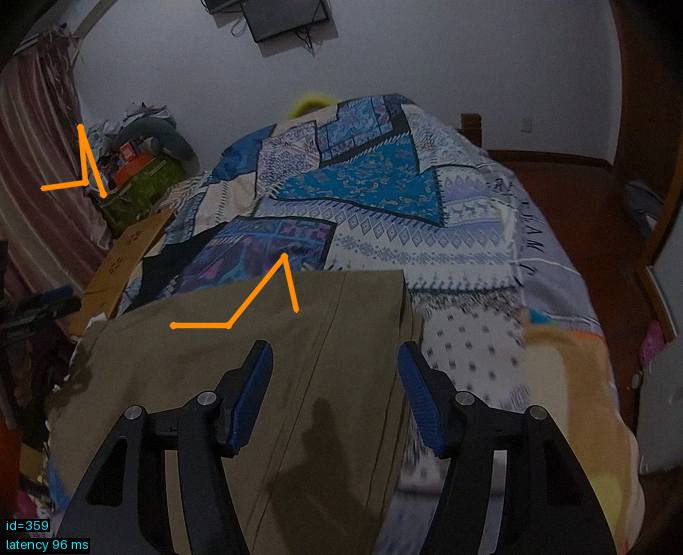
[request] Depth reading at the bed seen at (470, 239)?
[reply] The bed seen at (470, 239) lies at roughly 30.8 centimeters from the camera.
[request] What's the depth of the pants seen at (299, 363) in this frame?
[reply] The photo places the pants seen at (299, 363) at a depth of 20.1 centimeters.
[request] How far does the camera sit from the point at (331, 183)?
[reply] Seen from the camera, the point at (331, 183) lies at a depth of 39.3 centimeters.
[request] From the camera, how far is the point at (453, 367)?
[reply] The point at (453, 367) has a depth from the camera of 21.4 centimeters.
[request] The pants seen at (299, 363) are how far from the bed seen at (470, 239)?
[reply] The direct distance between the bed seen at (470, 239) and the pants seen at (299, 363) works out to 26.0 centimeters.
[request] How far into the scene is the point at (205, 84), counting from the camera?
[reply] The point at (205, 84) appears at a camera distance of 110.6 centimeters.
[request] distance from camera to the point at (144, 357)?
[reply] The distance between the lens and the point at (144, 357) is 19.0 centimeters.
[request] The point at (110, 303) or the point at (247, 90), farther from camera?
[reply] Between the point at (110, 303) and the point at (247, 90), the more distant from the lens is the point at (247, 90).
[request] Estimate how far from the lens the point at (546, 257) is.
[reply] Measured from the camera, the point at (546, 257) is 26.6 centimeters away.
